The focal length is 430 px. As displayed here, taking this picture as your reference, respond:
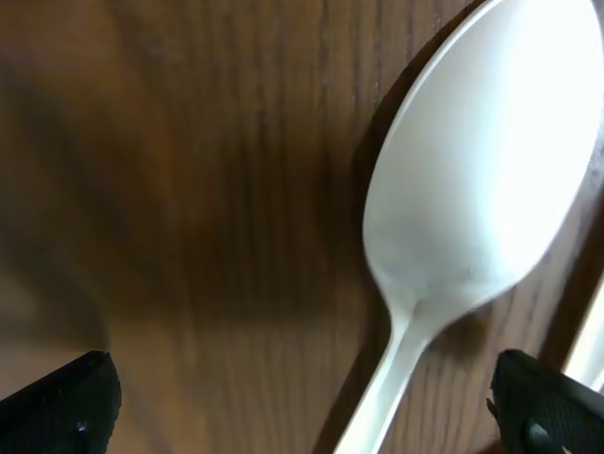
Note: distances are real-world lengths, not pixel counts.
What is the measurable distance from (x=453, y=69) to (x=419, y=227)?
29mm

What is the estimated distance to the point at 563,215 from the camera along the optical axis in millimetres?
82

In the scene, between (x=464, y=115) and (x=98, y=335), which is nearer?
(x=464, y=115)

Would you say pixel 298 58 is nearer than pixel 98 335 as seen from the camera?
Yes

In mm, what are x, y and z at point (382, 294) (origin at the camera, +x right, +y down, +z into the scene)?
(17, 15, 93)

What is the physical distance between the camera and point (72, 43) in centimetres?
7.2

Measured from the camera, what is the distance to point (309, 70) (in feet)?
0.24

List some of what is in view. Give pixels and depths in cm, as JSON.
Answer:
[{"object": "spoon", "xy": [487, 166], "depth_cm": 7.7}]

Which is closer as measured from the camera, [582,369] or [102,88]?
[102,88]

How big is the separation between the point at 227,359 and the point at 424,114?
0.238 ft

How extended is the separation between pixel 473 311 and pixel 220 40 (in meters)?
0.08

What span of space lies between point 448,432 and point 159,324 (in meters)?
0.08

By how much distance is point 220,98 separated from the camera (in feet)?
0.25

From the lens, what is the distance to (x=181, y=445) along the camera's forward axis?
12.3 cm

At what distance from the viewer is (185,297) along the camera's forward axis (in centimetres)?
9.7

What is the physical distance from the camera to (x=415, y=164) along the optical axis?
0.08 m

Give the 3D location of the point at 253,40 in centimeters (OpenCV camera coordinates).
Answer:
(-0.8, -3.1, 7.1)

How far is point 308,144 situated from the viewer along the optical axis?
0.08 meters
